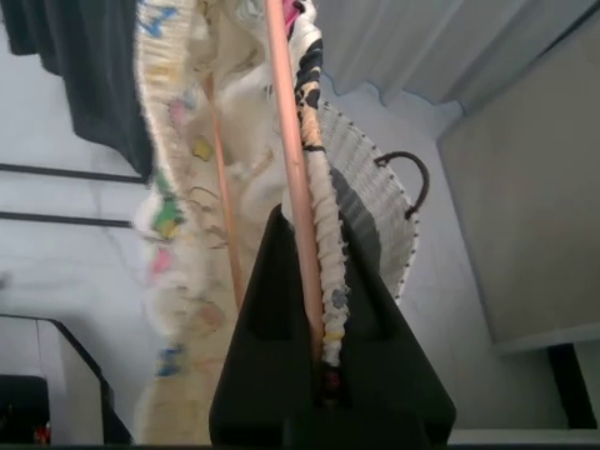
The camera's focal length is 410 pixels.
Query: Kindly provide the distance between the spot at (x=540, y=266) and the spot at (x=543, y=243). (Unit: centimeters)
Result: 7.0 centimeters.
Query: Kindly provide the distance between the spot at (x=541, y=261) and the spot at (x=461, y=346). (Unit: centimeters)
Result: 35.0 centimeters.
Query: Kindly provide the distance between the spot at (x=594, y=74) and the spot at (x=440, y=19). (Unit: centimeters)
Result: 44.8 centimeters.
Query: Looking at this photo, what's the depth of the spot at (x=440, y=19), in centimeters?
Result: 126.6 centimeters.
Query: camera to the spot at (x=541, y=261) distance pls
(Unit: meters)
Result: 1.212 meters.
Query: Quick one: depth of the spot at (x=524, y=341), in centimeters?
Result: 123.5 centimeters.
